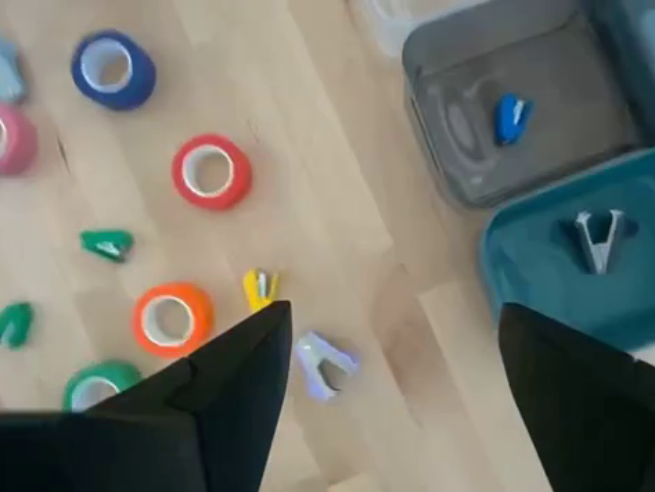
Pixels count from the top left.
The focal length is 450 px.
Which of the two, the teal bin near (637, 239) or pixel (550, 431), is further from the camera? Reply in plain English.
Farther: the teal bin near (637, 239)
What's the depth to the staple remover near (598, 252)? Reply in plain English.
36.3 cm or so.
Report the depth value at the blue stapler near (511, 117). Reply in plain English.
That's 36.8 cm.
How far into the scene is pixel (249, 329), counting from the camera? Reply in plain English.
Approximately 8.8 cm.
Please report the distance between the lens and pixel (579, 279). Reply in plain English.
37.7 cm.
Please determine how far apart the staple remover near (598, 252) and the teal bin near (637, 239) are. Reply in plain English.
Just about 4.4 cm.
